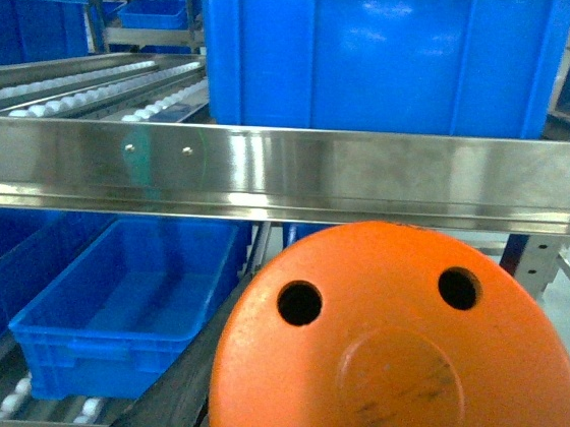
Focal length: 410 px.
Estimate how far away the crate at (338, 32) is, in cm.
35.9
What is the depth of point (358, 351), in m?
0.071
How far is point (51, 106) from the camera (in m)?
0.600
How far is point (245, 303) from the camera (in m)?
0.078
